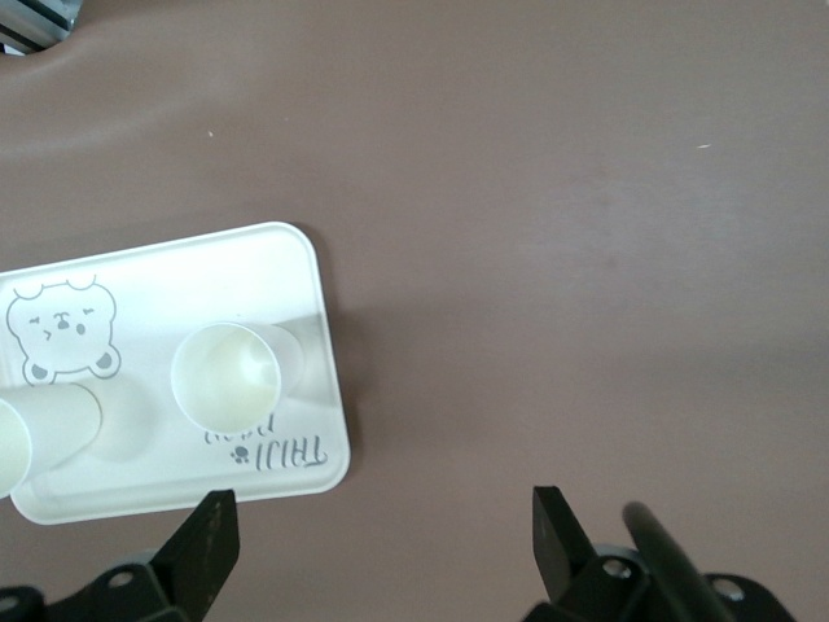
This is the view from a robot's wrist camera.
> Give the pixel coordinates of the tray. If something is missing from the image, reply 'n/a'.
<222, 280>
